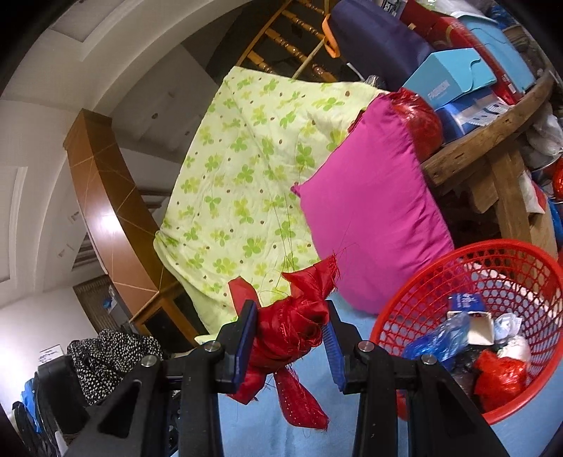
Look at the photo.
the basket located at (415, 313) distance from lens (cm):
26
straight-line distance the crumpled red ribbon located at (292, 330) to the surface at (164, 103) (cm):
318
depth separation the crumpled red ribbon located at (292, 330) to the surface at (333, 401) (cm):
20
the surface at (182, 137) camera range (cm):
290
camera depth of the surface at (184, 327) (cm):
112
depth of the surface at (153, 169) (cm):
288
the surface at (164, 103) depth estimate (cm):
205
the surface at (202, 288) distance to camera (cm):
110
